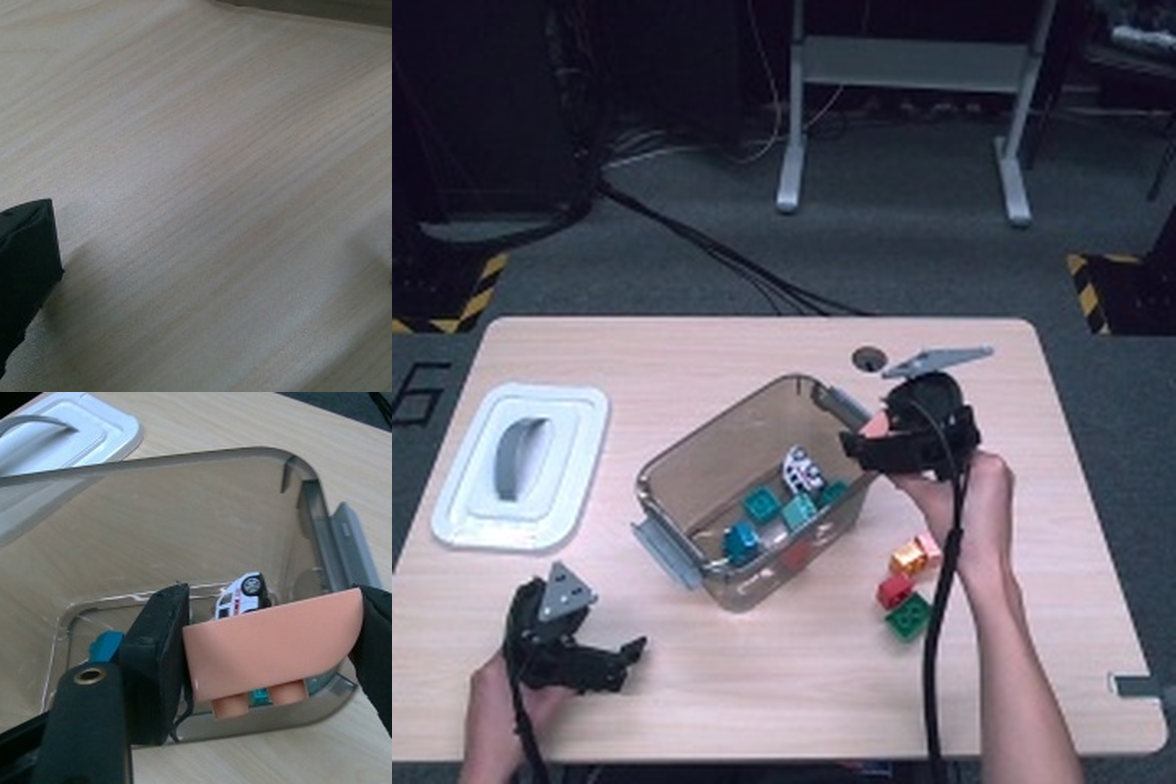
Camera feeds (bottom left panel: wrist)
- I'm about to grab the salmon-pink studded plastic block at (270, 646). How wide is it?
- 2.5 cm
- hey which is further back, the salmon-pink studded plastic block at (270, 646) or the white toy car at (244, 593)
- the white toy car
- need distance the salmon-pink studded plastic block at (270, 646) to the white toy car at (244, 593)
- 17.4 cm
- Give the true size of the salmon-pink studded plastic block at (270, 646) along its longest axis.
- 4.4 cm
